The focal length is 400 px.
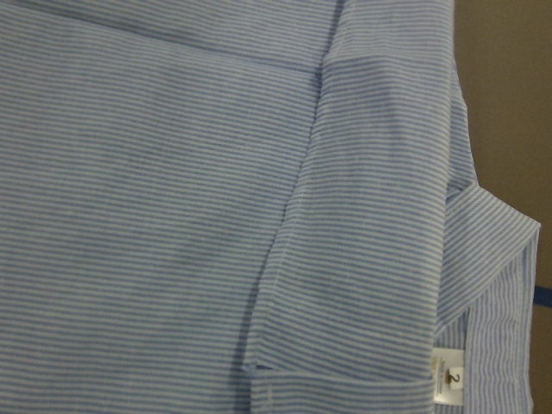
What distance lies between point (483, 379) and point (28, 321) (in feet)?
0.676

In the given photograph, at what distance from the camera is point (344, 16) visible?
20.9 centimetres

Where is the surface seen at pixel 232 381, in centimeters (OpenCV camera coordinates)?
(-1.9, 7.4, 16.7)

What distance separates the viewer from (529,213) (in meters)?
0.211

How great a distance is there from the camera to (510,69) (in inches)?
8.70

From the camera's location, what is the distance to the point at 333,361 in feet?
0.556

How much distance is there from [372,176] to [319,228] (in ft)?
0.115

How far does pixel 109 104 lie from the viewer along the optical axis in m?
0.182

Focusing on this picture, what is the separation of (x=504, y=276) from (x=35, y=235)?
22.0cm

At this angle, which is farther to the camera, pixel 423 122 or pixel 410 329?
pixel 423 122

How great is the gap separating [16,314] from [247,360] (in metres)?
0.096

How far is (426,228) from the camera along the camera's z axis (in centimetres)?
17.9

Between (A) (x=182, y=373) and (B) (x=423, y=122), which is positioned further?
(B) (x=423, y=122)

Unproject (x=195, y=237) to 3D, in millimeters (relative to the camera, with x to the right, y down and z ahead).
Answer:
(-36, 14, 178)

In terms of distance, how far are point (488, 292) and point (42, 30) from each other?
0.807 feet

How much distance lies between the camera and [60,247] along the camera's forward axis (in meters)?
0.167

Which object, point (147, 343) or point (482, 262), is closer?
point (147, 343)

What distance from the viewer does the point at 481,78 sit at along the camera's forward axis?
0.217 meters

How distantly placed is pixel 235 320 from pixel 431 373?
0.086 meters

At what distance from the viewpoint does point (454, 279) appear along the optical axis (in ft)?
0.632

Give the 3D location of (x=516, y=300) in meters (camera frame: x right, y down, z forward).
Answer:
(0.119, 0.047, 0.199)
